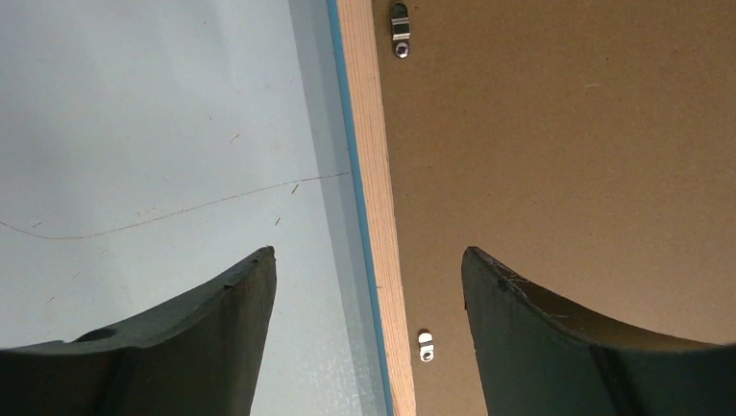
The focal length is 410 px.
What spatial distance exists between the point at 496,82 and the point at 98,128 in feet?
0.613

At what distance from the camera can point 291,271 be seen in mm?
223

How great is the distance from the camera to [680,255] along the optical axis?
284 millimetres

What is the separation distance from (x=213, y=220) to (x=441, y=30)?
0.469 feet

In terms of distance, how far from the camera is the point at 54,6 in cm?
15.7

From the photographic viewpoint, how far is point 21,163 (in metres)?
0.174

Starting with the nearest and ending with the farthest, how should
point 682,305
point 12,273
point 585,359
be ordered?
point 585,359 < point 12,273 < point 682,305

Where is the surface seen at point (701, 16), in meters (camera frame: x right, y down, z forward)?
(0.185, -0.106, 0.224)

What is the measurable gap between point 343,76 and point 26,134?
135 millimetres

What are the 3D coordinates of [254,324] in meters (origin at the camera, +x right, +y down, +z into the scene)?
(-0.033, 0.034, 0.120)

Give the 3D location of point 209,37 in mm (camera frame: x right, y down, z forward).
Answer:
(-67, -72, 174)

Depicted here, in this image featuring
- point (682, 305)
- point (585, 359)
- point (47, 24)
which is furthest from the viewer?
point (682, 305)

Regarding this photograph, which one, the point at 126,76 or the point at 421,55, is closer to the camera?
the point at 126,76

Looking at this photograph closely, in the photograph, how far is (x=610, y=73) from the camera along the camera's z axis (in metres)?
0.223

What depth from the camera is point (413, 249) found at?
236 mm

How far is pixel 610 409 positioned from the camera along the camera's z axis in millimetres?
58

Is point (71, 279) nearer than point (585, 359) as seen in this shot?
No

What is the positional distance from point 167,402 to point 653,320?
13.23 inches

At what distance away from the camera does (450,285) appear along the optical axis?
0.827 ft

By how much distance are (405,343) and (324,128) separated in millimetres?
143

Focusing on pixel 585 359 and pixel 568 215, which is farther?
pixel 568 215

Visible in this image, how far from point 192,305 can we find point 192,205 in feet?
0.384

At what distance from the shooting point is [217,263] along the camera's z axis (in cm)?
21.1
